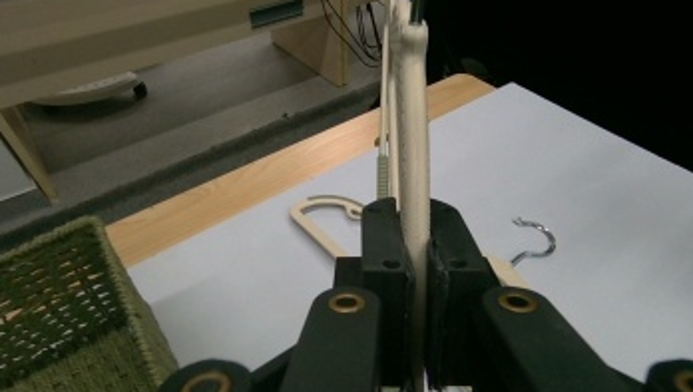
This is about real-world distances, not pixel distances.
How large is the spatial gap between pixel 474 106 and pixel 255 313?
17.66 inches

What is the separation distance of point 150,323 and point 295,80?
169.4 cm

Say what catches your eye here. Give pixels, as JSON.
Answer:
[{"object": "strip", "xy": [413, 120]}]

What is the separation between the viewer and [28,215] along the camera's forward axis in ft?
4.42

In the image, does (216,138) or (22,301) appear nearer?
(22,301)

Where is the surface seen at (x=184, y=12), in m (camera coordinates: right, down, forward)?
(-0.497, -0.562, 1.354)

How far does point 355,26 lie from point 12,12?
3.743 feet

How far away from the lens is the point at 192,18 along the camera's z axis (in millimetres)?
1377

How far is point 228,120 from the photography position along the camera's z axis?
170.4 cm

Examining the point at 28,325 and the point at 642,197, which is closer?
the point at 28,325

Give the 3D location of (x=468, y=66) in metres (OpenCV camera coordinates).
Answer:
(0.452, -0.477, 1.589)

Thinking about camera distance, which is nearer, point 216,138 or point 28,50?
point 28,50

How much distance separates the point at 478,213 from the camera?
492mm

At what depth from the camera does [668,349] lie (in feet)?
1.21

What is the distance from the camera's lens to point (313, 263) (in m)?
0.44

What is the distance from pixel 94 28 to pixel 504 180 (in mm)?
1227

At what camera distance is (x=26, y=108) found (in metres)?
1.78

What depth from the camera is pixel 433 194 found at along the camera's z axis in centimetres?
52.1
